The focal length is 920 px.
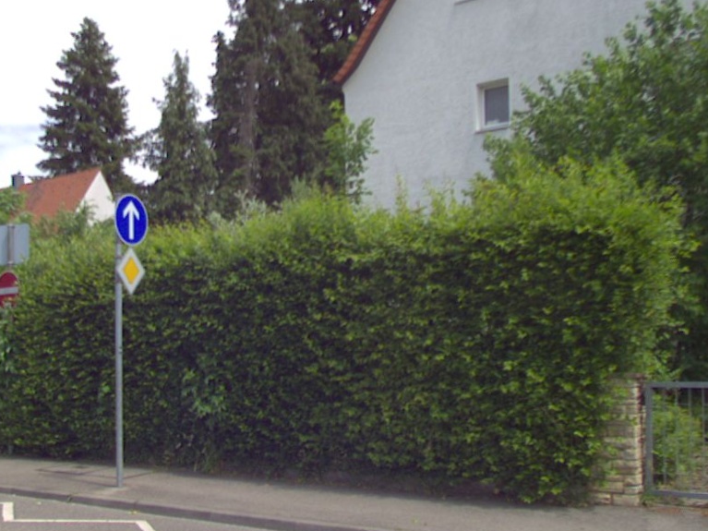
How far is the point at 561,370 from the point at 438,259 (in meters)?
1.63

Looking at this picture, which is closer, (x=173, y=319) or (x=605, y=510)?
(x=605, y=510)

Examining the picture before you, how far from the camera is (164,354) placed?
11.8 m

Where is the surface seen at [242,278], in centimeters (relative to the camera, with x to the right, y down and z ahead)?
(-136, 15, 1117)

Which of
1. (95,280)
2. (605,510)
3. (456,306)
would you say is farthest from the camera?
(95,280)

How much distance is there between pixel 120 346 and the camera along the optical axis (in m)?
12.2

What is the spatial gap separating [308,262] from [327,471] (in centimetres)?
236

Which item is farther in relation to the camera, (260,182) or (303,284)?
(260,182)

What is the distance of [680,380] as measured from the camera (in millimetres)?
11172

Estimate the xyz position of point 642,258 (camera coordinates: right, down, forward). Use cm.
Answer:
(258, -4, 919)

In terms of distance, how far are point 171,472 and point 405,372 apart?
12.0 ft

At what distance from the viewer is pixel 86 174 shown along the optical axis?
56680 millimetres

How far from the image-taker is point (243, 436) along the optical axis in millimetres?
11057

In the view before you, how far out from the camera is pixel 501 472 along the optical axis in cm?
970

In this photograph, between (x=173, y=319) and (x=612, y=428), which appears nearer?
(x=612, y=428)

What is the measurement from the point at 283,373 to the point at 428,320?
1.91 metres

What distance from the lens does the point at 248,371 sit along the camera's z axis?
11.1 metres

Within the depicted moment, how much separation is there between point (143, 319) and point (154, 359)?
55 centimetres

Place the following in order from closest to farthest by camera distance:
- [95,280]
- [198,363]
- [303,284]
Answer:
[303,284] < [198,363] < [95,280]

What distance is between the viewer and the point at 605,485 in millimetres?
9288

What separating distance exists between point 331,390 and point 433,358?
131 cm

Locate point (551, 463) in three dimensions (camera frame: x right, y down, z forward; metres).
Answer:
(1.89, 1.89, 9.46)

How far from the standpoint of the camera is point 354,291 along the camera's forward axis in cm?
1043
